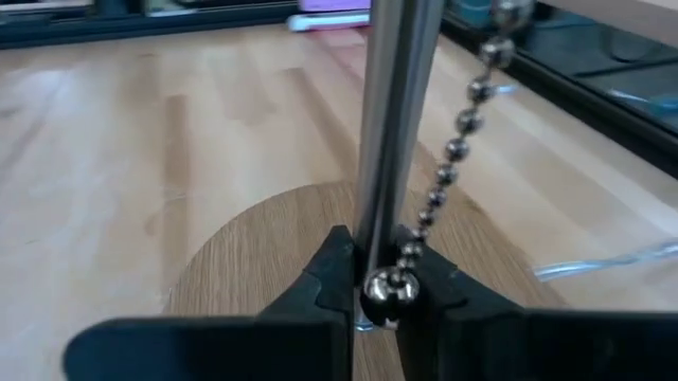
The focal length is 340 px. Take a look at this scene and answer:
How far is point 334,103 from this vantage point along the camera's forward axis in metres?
0.297

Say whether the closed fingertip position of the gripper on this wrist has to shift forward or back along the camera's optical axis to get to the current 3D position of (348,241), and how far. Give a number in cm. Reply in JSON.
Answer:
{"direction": "back", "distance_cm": 1.9}

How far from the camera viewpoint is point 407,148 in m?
0.074

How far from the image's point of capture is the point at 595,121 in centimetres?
26.8

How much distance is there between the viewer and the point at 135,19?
0.401 meters

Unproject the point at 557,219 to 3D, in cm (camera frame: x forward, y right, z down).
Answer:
(19.6, 12.7, 1.7)

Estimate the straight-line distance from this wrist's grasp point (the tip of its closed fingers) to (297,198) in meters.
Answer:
0.101

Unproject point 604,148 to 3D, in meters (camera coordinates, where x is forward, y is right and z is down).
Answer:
(0.251, 0.198, -0.032)

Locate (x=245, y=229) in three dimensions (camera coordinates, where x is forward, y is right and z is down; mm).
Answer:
(183, -52, 21)

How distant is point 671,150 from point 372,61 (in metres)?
0.278

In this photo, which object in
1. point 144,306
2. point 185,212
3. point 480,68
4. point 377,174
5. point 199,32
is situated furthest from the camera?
point 199,32

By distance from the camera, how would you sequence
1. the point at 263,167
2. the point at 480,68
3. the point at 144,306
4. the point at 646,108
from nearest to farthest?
1. the point at 144,306
2. the point at 263,167
3. the point at 646,108
4. the point at 480,68

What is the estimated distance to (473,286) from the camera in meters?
0.066

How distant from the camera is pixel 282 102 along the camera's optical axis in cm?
29.7

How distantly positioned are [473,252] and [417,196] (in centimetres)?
4.6

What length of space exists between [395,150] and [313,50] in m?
0.355

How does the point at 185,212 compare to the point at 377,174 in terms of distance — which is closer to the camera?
the point at 377,174

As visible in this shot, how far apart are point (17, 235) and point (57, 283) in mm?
49

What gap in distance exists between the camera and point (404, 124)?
0.229 feet

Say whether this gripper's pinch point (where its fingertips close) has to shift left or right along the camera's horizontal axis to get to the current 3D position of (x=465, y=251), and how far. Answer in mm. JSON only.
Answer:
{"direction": "right", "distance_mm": 55}

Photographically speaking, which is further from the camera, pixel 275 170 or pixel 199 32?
pixel 199 32

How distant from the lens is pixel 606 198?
8.26 inches

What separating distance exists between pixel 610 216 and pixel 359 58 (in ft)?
0.905

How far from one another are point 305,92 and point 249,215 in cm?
16.1

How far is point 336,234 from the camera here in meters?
0.096

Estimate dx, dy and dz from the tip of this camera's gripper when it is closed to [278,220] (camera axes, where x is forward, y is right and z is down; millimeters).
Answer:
(79, -45, -2)

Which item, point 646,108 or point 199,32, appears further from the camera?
point 199,32
